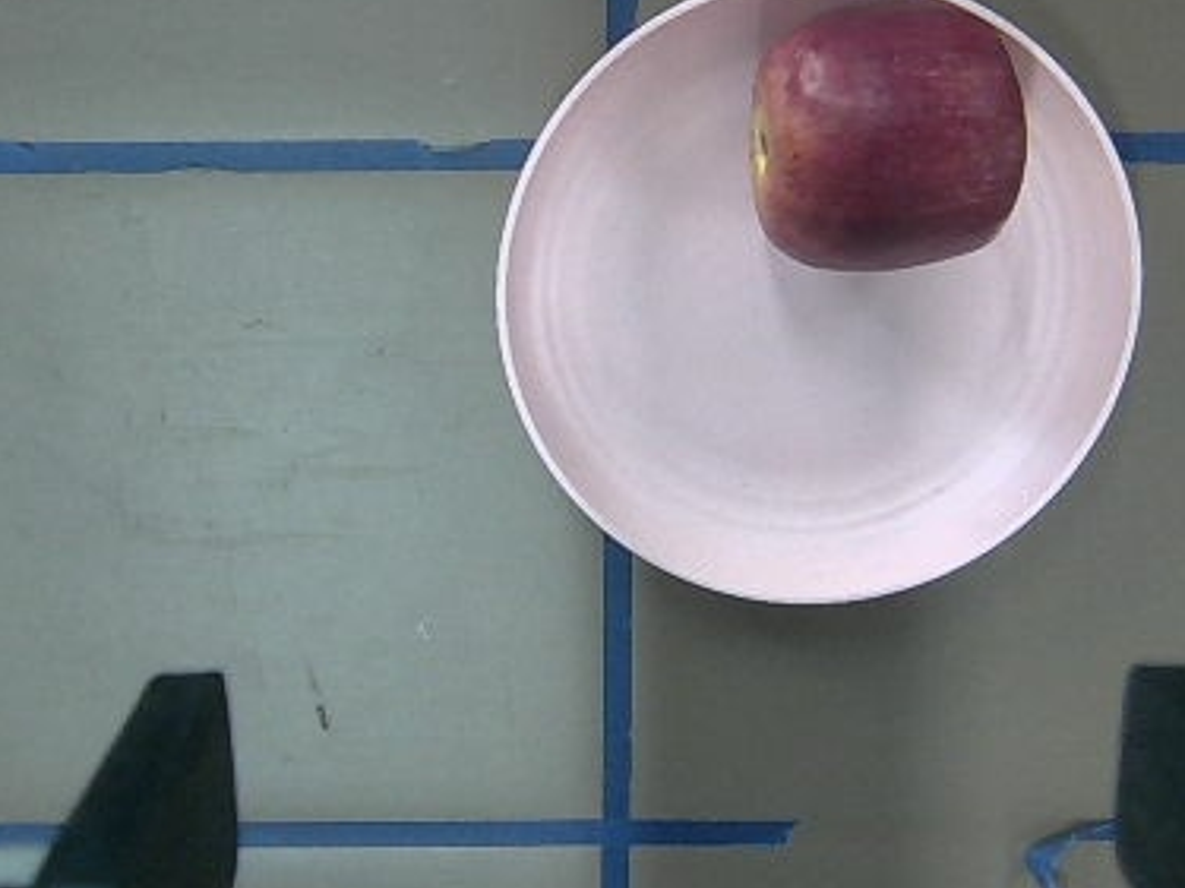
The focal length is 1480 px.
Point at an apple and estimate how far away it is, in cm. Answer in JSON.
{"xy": [889, 112], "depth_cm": 38.6}
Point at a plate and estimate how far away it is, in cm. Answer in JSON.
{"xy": [788, 434], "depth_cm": 47.8}
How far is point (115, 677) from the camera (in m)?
0.51
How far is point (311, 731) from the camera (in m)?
0.51
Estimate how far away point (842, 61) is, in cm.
39.3
